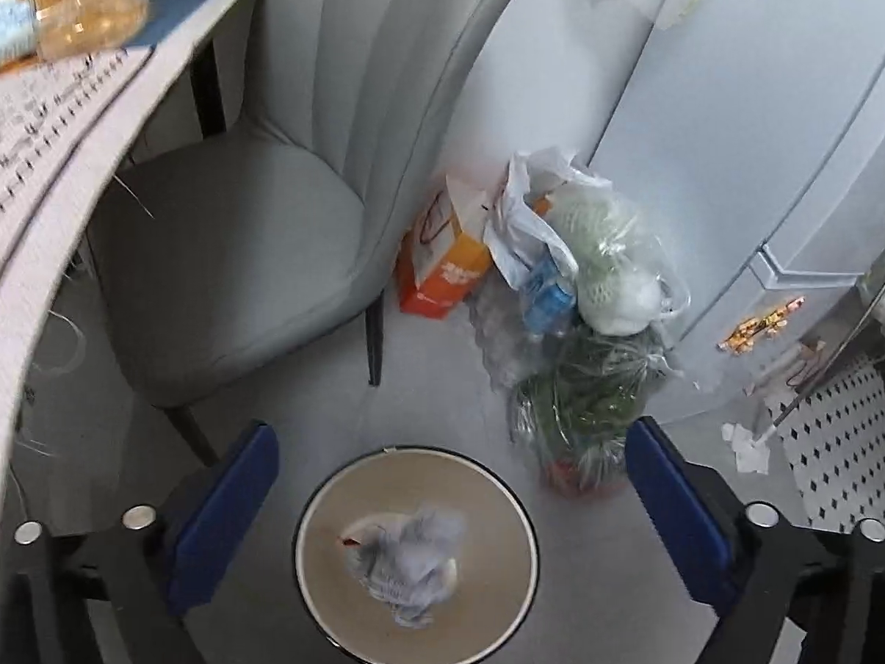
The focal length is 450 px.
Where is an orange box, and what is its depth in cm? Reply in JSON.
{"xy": [443, 261], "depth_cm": 94.5}
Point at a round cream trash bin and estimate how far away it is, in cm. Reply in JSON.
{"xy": [492, 598], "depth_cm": 43.3}
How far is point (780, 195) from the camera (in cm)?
53.7
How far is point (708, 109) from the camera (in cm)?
64.6
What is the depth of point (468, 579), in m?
0.52
